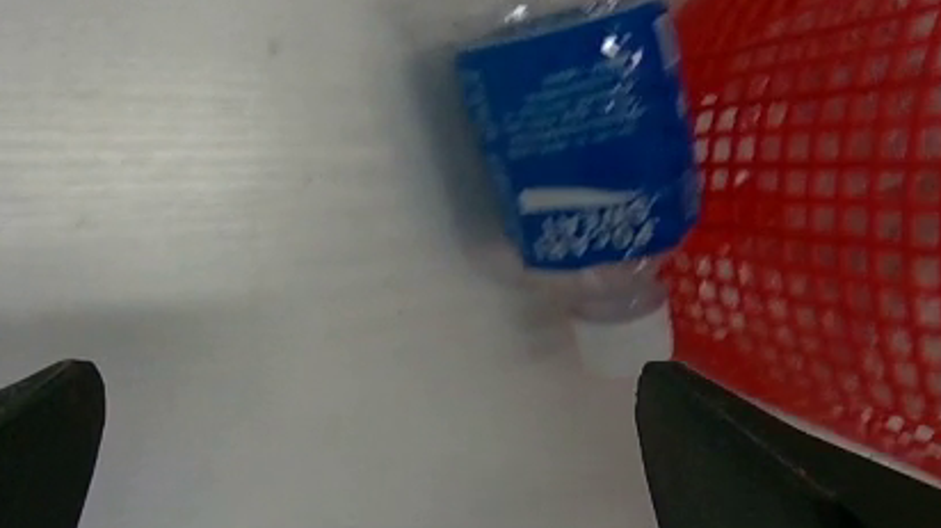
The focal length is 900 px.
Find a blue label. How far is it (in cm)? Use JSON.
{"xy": [574, 104], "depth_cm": 24.1}
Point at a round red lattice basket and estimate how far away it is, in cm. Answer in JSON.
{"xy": [901, 270], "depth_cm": 22.1}
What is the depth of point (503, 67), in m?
0.24
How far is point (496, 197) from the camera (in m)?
0.30
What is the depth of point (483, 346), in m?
0.30
